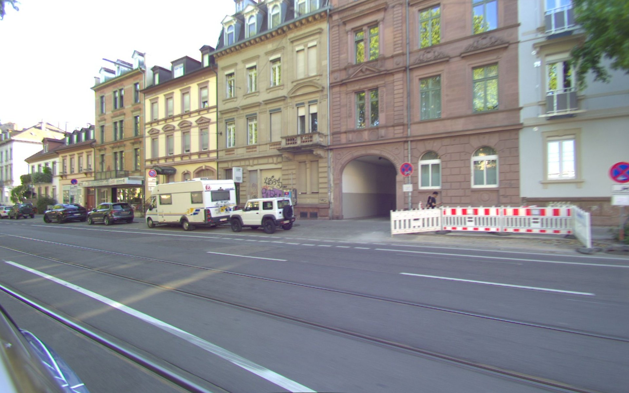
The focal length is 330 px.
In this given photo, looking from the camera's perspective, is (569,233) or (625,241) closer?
(625,241)

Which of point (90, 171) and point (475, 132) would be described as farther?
point (90, 171)

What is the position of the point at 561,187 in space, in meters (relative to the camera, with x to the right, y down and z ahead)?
(10.93, -0.33, 14.17)

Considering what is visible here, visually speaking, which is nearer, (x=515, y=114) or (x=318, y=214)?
(x=515, y=114)

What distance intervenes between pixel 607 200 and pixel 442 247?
26.3 ft

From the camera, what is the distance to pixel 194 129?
28317 millimetres

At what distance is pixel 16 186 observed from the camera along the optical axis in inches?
2144

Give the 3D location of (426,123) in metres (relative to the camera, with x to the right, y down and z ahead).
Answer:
(6.21, -3.69, 17.39)

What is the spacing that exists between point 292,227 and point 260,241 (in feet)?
11.5

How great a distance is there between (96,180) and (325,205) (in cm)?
3154

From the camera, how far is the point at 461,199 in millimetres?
16347

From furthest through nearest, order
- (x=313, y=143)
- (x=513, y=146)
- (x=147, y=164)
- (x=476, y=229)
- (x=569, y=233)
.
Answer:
(x=147, y=164) → (x=313, y=143) → (x=513, y=146) → (x=476, y=229) → (x=569, y=233)

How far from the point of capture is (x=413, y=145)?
17.7 m

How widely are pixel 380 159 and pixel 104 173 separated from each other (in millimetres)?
33301

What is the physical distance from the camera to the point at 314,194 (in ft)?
70.5

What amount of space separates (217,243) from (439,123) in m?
12.4

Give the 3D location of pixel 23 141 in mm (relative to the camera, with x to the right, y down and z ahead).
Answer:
(-48118, -8821, 55034)

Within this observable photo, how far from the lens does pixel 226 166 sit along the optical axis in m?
25.8

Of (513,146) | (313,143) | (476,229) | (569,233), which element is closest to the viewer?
(569,233)

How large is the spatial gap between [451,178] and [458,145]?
66.0 inches

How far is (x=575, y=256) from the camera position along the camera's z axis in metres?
8.93

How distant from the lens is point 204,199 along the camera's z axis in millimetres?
17590

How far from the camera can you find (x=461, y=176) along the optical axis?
1637cm
